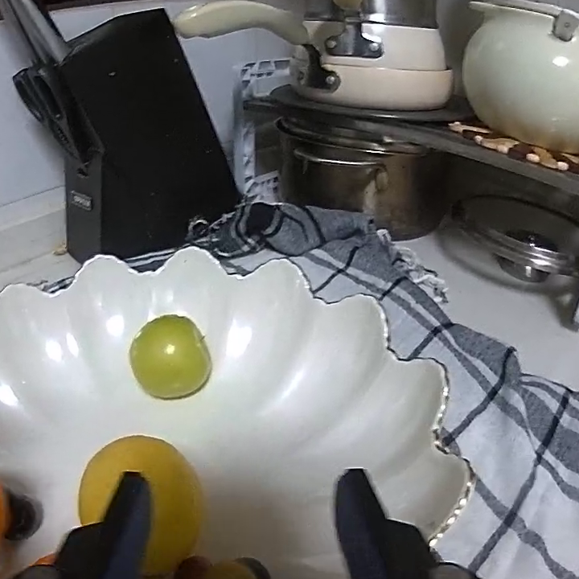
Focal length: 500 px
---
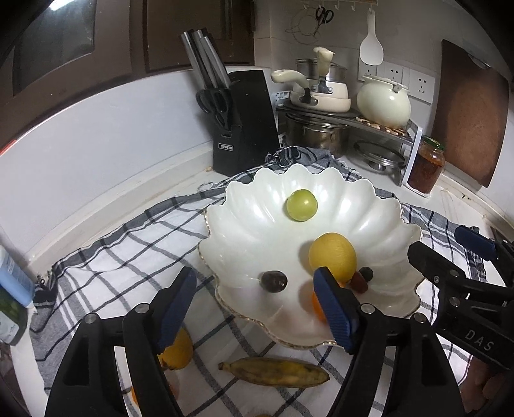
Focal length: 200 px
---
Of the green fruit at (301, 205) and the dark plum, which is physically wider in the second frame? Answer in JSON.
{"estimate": "green fruit"}

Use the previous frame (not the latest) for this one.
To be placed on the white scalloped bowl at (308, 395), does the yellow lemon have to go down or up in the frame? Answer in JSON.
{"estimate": "up"}

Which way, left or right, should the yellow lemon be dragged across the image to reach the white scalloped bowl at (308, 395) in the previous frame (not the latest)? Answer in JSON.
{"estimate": "right"}

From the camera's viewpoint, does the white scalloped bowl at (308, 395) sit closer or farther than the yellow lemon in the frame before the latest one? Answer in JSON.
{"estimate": "farther"}

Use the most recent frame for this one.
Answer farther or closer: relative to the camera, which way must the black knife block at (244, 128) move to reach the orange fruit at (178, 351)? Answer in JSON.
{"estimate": "closer"}

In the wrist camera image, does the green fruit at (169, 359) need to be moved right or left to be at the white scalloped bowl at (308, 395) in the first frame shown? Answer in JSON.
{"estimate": "right"}

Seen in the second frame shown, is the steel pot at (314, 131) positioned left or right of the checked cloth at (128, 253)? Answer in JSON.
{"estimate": "right"}

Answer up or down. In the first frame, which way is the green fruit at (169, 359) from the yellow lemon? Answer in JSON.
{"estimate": "up"}

